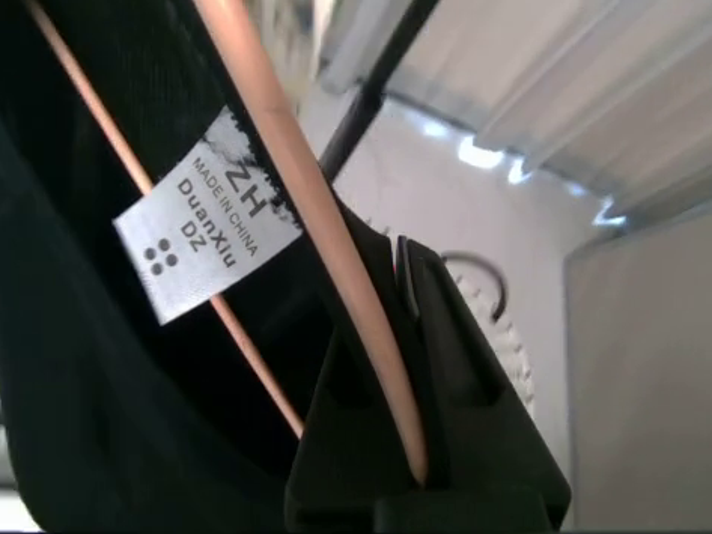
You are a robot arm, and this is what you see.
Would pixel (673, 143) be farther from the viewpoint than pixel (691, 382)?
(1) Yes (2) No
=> 1
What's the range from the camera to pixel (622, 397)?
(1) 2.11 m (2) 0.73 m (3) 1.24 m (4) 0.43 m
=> 3
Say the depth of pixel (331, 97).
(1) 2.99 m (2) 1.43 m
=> 2
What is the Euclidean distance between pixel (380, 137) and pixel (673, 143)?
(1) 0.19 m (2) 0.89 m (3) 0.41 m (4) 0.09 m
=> 2
